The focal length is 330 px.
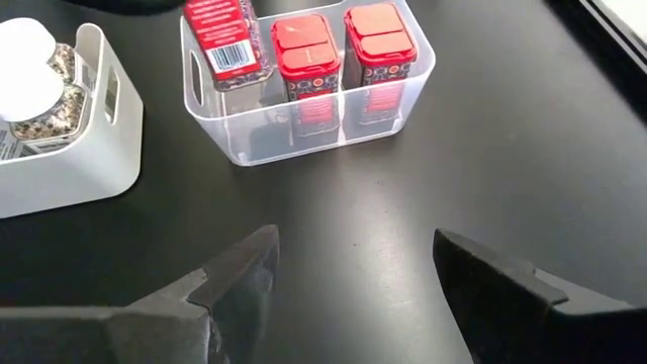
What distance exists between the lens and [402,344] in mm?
231

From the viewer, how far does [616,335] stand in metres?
0.047

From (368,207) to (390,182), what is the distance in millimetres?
31

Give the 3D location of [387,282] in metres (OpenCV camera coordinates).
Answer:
(0.045, 0.075, 0.250)

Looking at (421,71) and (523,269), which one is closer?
(523,269)

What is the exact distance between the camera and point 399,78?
0.874ft

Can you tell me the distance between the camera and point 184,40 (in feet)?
0.868

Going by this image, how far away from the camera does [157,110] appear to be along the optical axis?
12.92 inches

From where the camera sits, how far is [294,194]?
0.936 ft

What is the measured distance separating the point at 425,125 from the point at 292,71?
0.467 ft

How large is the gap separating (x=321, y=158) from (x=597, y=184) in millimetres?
242

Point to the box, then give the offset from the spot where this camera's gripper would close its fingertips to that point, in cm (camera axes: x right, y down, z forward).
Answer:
(223, 41), offset (-8.3, -11.7, 12.1)

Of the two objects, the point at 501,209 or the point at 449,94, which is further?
the point at 449,94

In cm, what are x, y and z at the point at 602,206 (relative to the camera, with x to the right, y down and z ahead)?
(23.1, 2.0, 27.5)

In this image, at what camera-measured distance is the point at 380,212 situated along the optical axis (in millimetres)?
276

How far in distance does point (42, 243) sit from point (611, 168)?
0.491 meters

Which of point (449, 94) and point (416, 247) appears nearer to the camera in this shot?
point (416, 247)

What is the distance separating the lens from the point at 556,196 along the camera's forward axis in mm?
280
